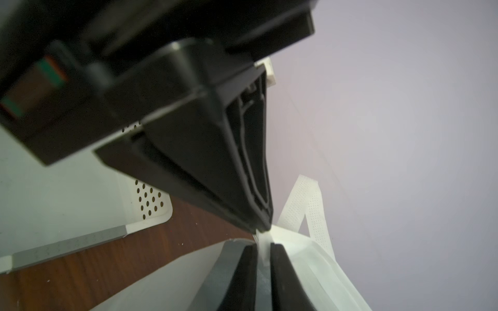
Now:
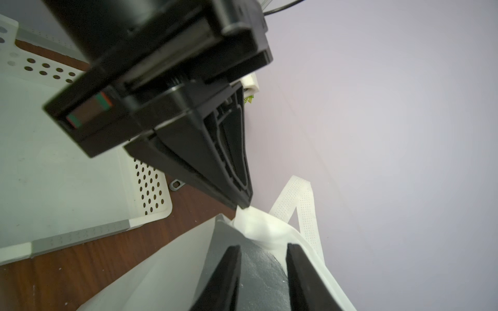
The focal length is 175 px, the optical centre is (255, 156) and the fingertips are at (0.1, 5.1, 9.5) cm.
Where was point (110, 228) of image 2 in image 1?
[105, 235]
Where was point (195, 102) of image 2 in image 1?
[213, 78]
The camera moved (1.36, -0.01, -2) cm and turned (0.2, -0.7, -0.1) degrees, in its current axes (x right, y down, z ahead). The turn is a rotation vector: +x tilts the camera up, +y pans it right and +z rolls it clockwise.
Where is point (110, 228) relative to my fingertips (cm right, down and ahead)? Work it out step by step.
Match in image 1: (105, 235)
Lens distortion: small
With the camera's turn undone = (105, 235) rotated by (-0.2, 0.7, 0.1) degrees = (108, 235)
Shift in y = 235 - 228 = 7 px, too small to triangulate
Depth by eye ~ 23.2 cm
Right of the camera ~ -19.4 cm
Down from the camera ~ 9.0 cm
Offset = (right, down, depth) - fingertips = (-19.4, 9.0, 23.2) - (0.1, 5.1, 9.5) = (-19.5, 3.9, 13.7) cm
Between the fingers? no
